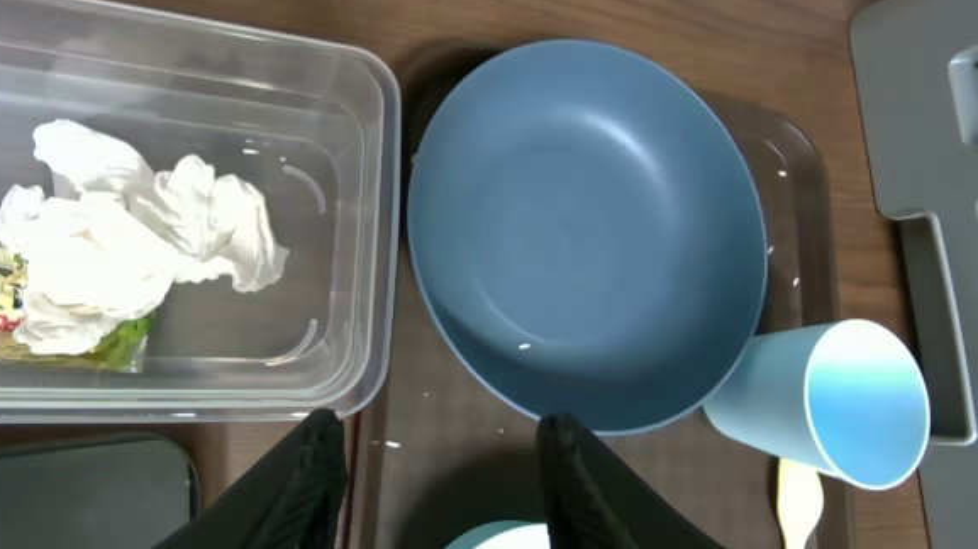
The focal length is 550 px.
If a left-to-right scan line sweeps across the photo, does it pass the gripper after or before the cup?
[A] before [B] after

A

Suppose the image is mirrored across its horizontal midline. Is the cup then right or left of centre?
[A] right [B] left

A

